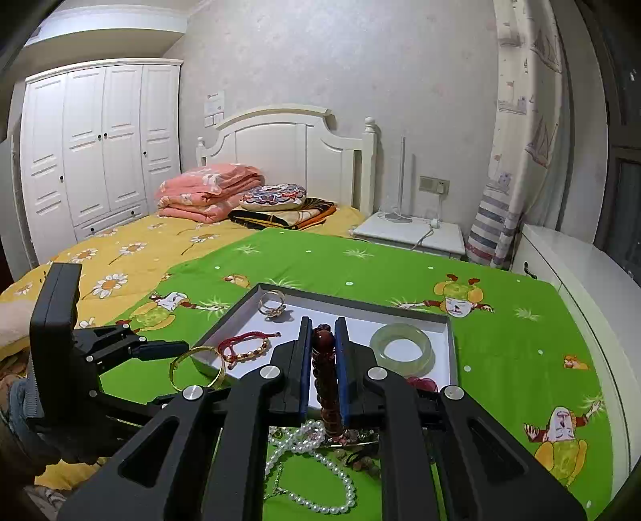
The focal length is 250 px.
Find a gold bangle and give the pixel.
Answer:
(196,369)

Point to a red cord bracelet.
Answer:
(245, 346)

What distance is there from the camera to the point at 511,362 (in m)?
0.24

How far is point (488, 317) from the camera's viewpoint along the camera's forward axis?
33.2cm

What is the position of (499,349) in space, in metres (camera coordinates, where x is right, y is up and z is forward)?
(0.251, -0.119, 0.269)

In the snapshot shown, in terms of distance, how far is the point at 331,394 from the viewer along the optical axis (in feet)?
0.35

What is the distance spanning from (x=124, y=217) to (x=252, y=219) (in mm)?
1502

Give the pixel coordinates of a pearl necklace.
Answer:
[313,469]

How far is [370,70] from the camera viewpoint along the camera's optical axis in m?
1.08

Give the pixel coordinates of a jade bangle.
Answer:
(402, 348)

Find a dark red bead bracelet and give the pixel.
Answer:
(327,385)

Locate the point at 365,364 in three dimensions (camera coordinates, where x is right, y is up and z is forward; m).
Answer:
(0.015, -0.035, 0.082)

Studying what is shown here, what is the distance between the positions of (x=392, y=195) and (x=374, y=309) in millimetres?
1193

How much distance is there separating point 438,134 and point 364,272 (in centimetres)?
110.0

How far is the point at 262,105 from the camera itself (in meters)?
1.47

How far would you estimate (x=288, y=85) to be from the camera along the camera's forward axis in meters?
1.33

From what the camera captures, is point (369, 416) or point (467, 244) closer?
point (369, 416)

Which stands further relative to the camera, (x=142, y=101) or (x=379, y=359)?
(x=142, y=101)

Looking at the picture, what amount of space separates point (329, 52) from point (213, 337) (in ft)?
5.42

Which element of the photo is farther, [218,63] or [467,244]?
[218,63]

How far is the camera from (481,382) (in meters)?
0.23

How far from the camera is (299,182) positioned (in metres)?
1.57

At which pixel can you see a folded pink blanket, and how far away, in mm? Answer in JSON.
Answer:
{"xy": [210, 188], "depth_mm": 1302}
